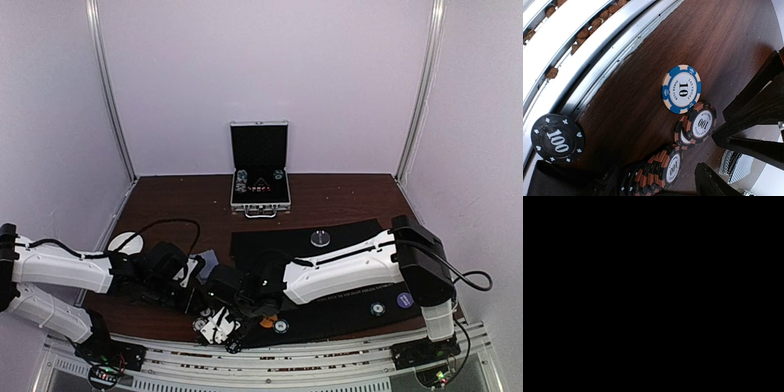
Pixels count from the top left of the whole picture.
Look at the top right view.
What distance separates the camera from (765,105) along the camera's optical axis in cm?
5.2

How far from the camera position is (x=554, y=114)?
6.9cm

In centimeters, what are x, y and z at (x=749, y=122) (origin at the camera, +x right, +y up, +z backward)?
(5.5, -1.5, -6.8)

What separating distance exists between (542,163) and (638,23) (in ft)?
0.384

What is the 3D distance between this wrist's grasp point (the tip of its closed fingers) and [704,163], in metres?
0.034

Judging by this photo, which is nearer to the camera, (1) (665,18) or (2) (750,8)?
(1) (665,18)

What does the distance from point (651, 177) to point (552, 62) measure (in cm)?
10.1

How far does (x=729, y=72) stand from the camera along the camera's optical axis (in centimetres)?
14.1

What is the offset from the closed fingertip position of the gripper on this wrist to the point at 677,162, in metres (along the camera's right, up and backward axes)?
(0.016, 0.001, -0.014)

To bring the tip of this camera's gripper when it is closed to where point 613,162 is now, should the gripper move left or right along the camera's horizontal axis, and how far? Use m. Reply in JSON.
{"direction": "left", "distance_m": 0.035}

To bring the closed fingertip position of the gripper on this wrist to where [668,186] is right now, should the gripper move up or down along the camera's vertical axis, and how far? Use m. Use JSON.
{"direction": "down", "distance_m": 0.019}

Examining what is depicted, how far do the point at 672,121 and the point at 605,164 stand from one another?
6.4 centimetres

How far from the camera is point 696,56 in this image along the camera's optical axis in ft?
0.371

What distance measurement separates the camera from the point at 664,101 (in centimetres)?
10.4

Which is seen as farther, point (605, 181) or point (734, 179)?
point (734, 179)

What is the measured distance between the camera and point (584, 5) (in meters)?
0.066

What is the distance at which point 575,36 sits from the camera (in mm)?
70

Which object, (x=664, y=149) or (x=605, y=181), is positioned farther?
(x=664, y=149)

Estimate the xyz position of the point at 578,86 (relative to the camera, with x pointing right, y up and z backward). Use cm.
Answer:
(-4.7, 0.7, -7.6)

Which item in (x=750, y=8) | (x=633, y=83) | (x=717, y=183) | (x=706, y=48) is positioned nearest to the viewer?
(x=717, y=183)

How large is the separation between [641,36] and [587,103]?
0.057 meters

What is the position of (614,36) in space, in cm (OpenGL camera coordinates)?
(-2.6, 3.9, -8.1)

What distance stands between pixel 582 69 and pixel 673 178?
0.108m

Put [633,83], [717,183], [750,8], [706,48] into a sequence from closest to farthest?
1. [717,183]
2. [633,83]
3. [706,48]
4. [750,8]

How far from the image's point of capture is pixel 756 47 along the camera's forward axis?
0.169 meters

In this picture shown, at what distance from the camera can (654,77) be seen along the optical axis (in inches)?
3.89

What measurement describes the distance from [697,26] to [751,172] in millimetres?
442
